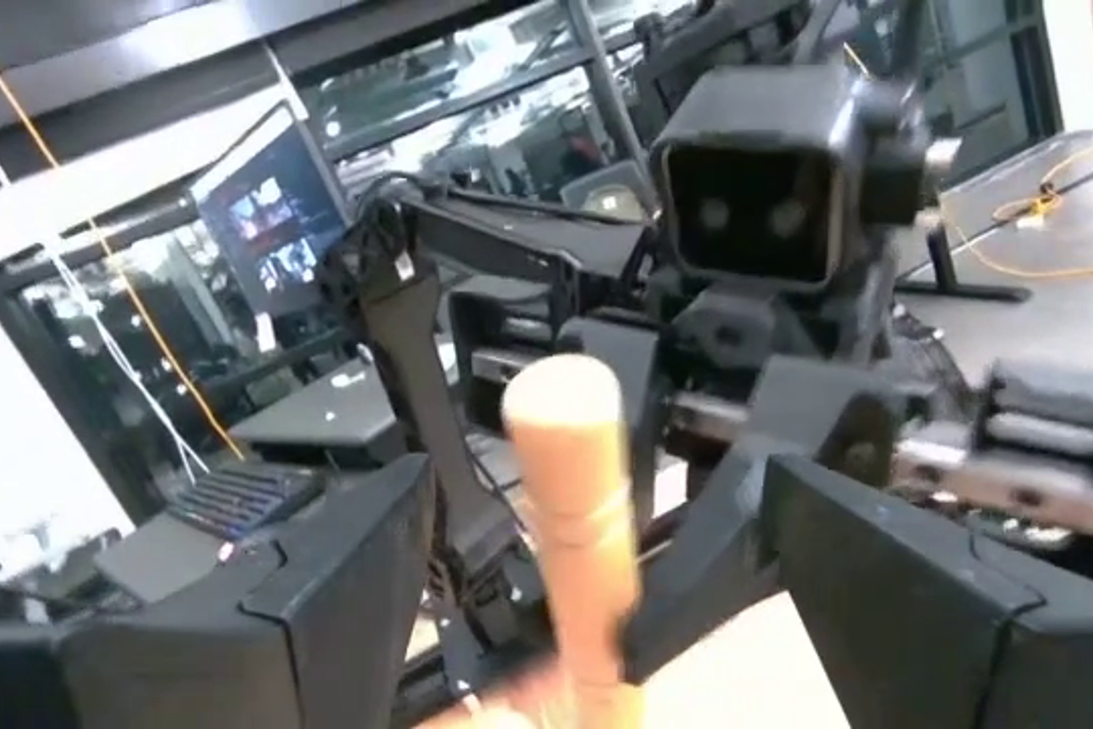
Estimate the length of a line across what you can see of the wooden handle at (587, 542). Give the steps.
True size ≈ 1.6 cm
Opposite edges: (537, 548), (634, 537)
Size in the image = √((634 - 537)² + (548 - 537)²) = 98 px
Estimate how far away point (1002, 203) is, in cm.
390.1
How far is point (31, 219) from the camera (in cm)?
316.6
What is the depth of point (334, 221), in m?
1.098
